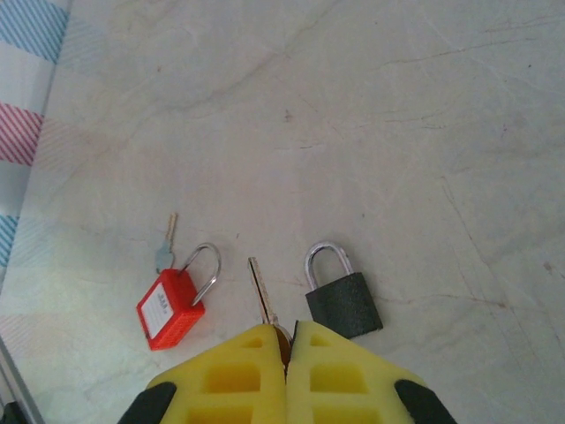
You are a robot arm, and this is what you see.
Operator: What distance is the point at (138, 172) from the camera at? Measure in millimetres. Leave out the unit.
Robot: 327
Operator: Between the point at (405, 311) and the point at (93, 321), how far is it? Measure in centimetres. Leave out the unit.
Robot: 30.7
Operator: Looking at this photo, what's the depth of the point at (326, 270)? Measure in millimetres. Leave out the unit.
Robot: 187
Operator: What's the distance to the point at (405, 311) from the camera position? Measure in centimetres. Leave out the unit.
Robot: 15.8
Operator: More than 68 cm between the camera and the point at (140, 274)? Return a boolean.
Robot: False
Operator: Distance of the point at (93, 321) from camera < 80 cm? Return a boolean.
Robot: True
